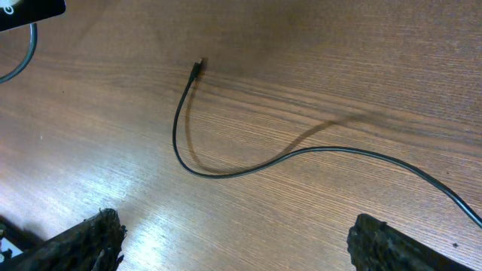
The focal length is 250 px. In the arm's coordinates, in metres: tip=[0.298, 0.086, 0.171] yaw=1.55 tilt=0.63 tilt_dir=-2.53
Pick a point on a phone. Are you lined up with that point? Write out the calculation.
Phone: pixel (22, 12)
Going straight down, the gripper lands at: (306, 178)
Gap right in the image ~ -0.179 m
Gap up in the image ~ 0.129 m
Image right, in the arm's axes = (cos(yaw), sin(yaw)) = (cos(1.55), sin(1.55)) = (0.021, 1.000)
Image up, in the arm's axes = (-sin(yaw), cos(yaw)) = (-1.000, 0.021)
Move = gap right * image right + gap up * image up = -0.179 * (0.021, 1.000) + 0.129 * (-1.000, 0.021) = (-0.133, -0.176) m
Target = tip + move = (0.298, 0.086) + (-0.133, -0.176) = (0.165, -0.090) m
Length of the move = sqrt((-0.133)**2 + (-0.176)**2) = 0.221 m
Lined up (within 0.02 m)? 0.221 >= 0.02, so no
